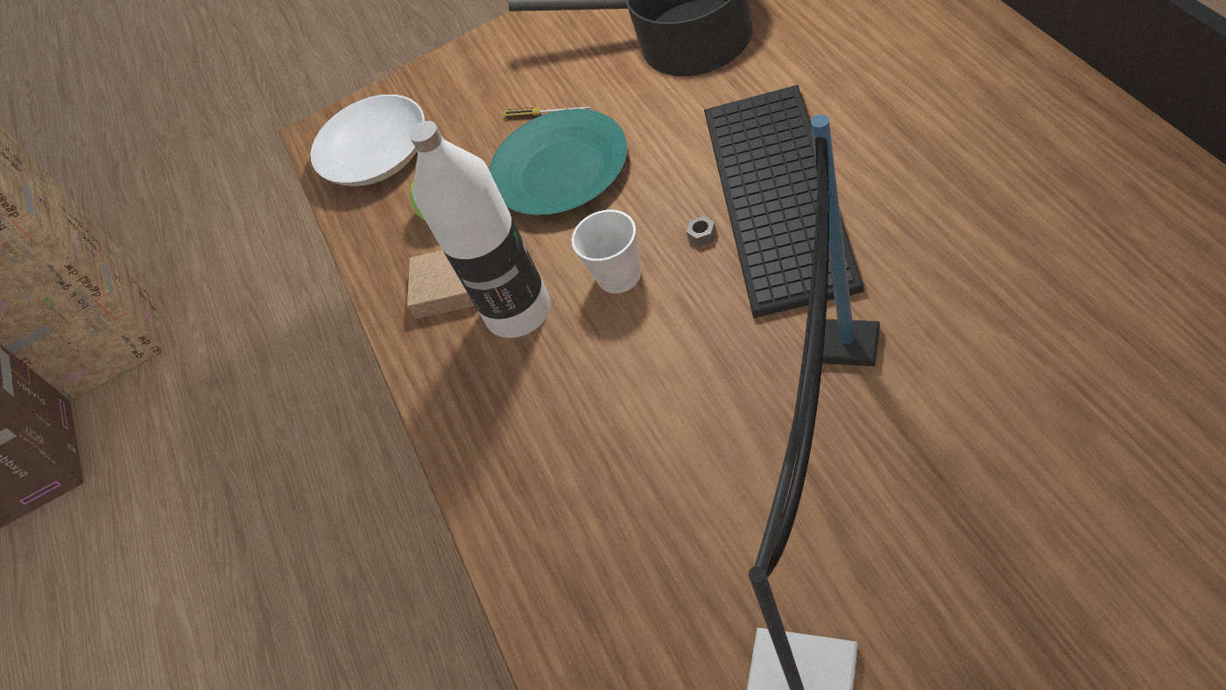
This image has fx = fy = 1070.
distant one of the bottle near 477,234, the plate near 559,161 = the plate
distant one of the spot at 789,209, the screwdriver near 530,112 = the screwdriver near 530,112
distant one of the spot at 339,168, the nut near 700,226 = the spot at 339,168
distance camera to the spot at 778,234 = 1.29 metres
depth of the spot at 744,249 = 1.30 metres
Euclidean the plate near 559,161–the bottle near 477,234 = 0.34 metres
